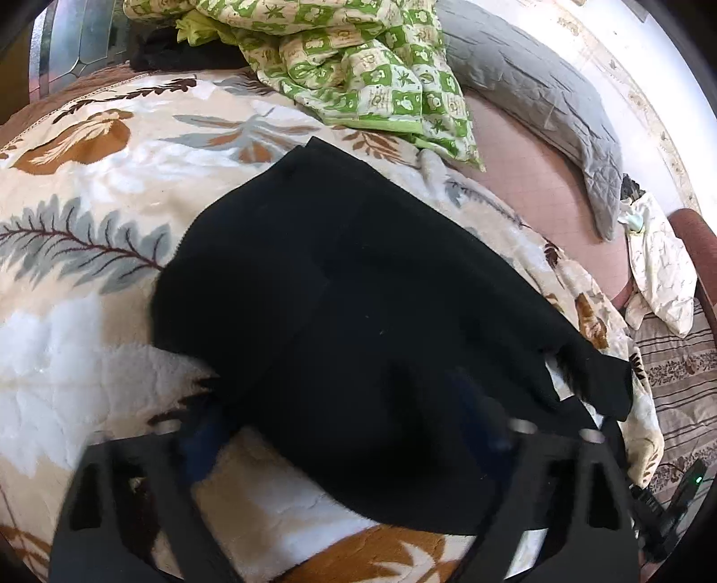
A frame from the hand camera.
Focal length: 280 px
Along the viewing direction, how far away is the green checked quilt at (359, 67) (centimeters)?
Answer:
Looks like 26.6 centimeters.
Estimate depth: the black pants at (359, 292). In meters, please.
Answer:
It's 0.143 meters away.
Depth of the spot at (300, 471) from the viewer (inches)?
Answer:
Its depth is about 3.8 inches.
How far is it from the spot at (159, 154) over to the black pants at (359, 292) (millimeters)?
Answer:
approx 187 millimeters
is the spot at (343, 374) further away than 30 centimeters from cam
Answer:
No.
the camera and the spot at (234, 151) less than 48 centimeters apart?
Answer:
Yes.
